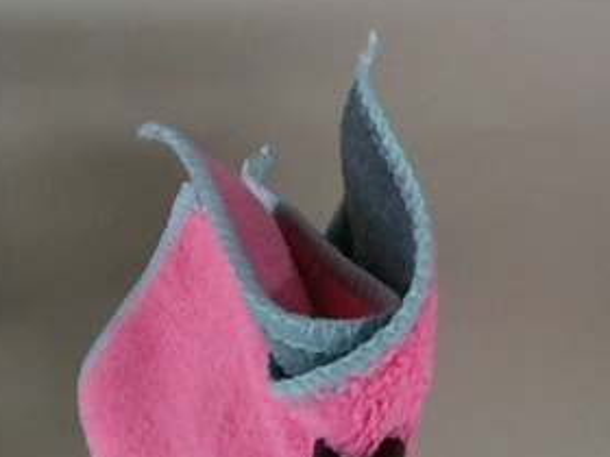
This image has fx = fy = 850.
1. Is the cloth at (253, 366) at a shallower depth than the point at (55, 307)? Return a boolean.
True
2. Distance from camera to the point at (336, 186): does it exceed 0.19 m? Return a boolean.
True
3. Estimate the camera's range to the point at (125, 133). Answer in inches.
The camera is 14.4 in from the point at (125, 133).
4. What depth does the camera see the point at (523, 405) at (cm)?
47.6 cm, roughly.
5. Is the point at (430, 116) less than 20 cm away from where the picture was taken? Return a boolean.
False
